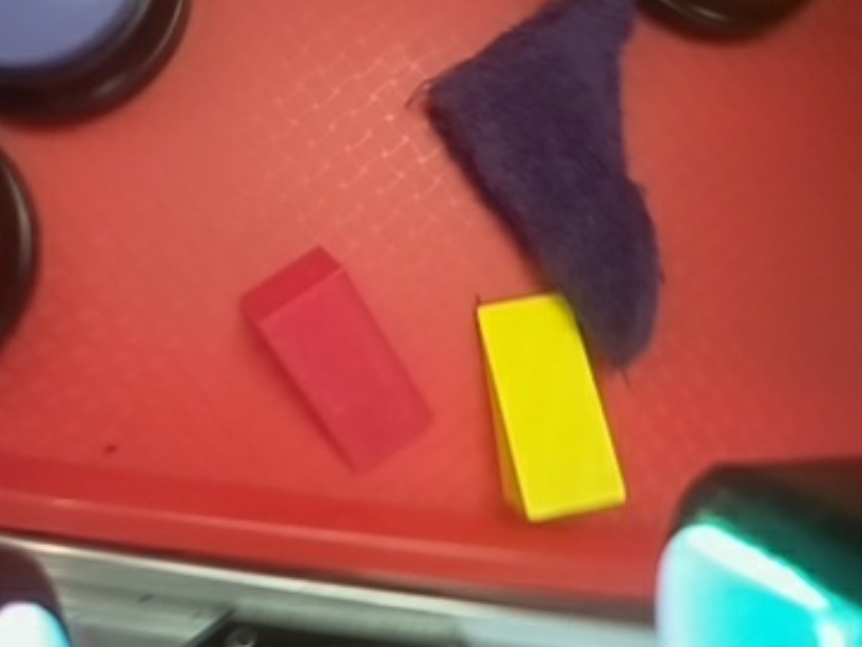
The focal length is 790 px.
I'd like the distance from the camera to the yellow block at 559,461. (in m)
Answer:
0.234m
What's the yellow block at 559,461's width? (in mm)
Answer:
32mm
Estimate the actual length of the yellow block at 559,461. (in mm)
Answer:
66mm
